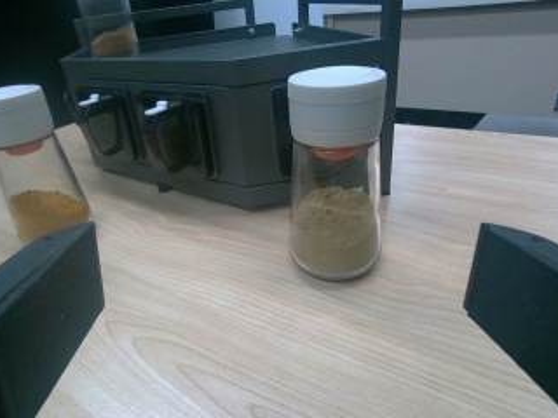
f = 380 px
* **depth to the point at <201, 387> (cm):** 21.6
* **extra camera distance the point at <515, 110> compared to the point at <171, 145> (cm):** 116.2
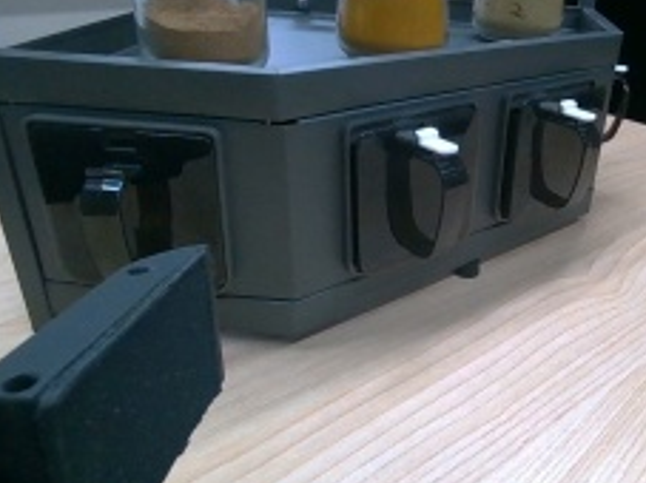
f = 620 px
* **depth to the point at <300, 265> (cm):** 35.4
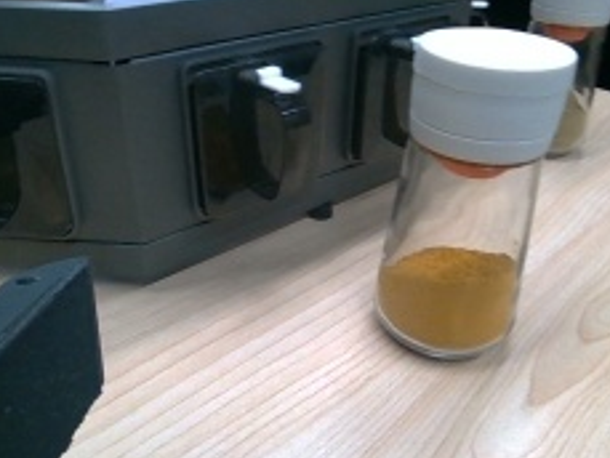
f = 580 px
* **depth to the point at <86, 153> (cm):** 30.5
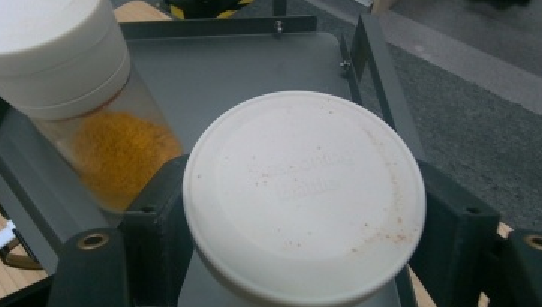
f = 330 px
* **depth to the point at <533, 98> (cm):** 138.8
